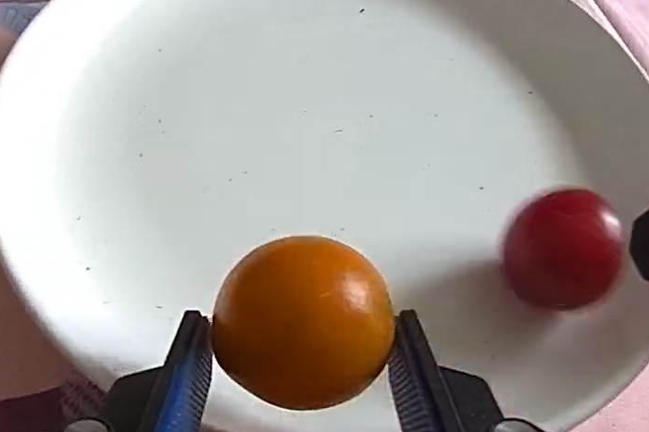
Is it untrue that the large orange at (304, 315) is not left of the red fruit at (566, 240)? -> yes
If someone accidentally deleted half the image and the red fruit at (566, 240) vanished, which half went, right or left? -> right
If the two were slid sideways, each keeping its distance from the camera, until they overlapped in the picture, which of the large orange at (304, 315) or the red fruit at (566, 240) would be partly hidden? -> the red fruit
